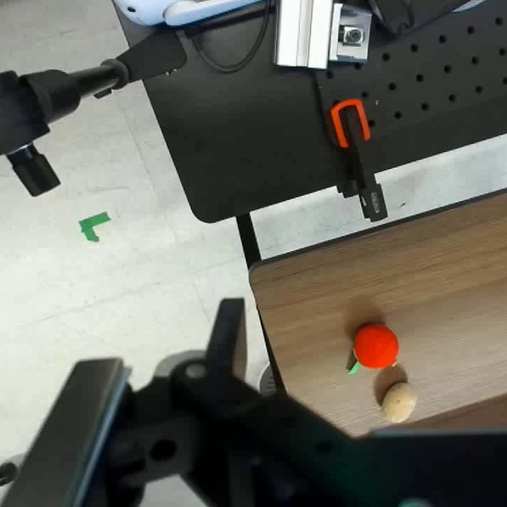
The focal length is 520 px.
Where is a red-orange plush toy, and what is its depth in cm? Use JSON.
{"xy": [377, 340], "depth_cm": 62.6}
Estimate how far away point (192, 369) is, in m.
0.11
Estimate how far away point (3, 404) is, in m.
1.43
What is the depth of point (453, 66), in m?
0.47
